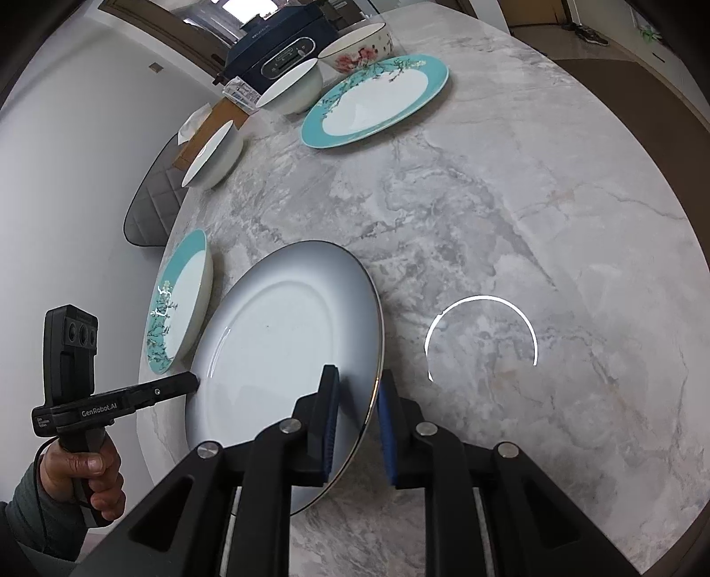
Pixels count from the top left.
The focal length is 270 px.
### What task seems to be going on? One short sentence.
Someone is using hand-held grippers to handle a plate on a table.

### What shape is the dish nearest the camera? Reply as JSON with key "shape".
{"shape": "round"}

### Give me the depth of the marble table at <510, 222>. Report lengths in metres. A rough figure will do.
0.13 m.

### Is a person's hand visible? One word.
Yes

